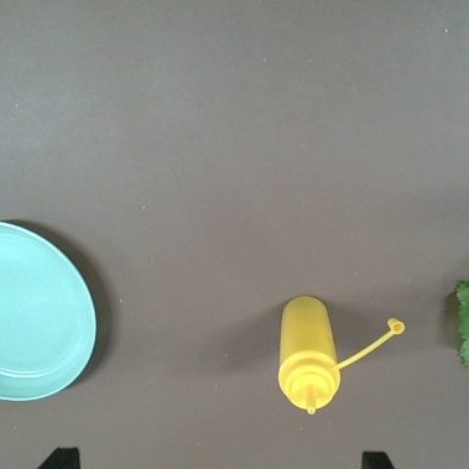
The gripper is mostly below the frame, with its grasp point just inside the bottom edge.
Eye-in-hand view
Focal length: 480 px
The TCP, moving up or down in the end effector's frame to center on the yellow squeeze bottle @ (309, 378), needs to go 1.1 in down.
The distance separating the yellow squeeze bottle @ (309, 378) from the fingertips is 7.7 in.
